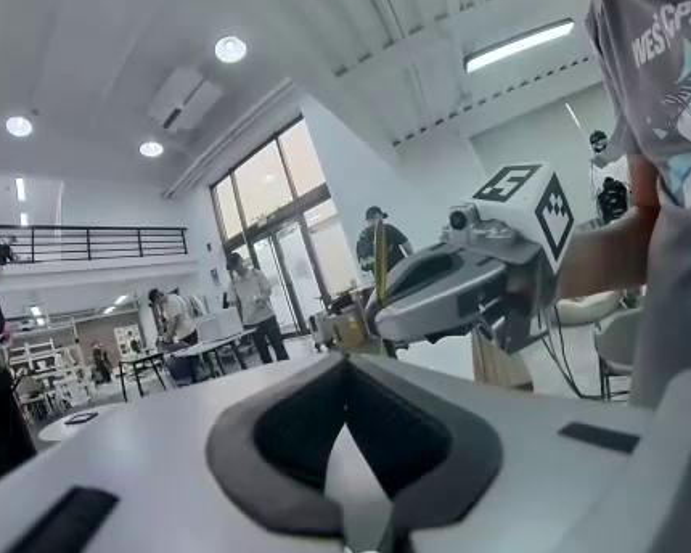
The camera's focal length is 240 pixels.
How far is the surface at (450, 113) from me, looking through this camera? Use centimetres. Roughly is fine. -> 276 centimetres.
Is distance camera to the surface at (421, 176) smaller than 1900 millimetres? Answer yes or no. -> No.
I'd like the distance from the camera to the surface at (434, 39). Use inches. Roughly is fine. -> 50 inches.
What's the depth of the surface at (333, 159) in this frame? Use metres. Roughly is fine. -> 3.83 metres.
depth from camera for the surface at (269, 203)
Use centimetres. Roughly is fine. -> 498 centimetres.
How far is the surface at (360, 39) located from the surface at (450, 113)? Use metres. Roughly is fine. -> 2.08 metres.
